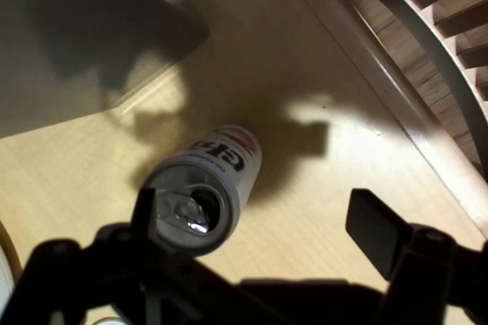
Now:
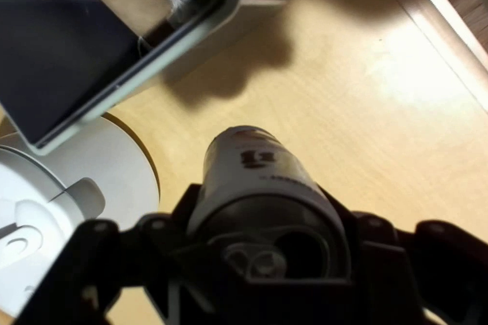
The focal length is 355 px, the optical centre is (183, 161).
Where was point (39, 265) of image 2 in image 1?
out of view
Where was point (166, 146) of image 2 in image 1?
[35, 231]
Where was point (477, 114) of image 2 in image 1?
[459, 222]
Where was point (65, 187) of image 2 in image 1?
out of view
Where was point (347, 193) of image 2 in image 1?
hidden
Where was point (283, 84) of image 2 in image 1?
hidden
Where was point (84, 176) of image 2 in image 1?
out of view
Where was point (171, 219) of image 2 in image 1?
on the gripper
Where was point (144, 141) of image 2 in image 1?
[4, 222]
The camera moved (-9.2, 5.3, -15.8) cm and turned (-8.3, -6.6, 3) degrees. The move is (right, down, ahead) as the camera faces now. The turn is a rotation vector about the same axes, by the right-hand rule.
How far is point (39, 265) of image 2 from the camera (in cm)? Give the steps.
Match in image 1: out of view, so can't triangulate
Depth by eye ≈ 41.5 cm
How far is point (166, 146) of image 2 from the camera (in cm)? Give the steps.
Match in image 1: (35, 231)
Lens distortion: small
Without the rotation = (35, 231) rotated by (8.3, 6.6, -3) degrees = (86, 183)
Disparity in x = 86 − 166 = -80 px
Pixels from centre = 86 − 183 = -97 px
Depth = (focal length × move right − pixels from centre × move ahead) ÷ disparity = (355 × (-9.2) − (-97) × (-15.8)) ÷ (-80) = (-3266 − 1532.6) ÷ (-80) = -4798.6 ÷ (-80) = 60.0 cm
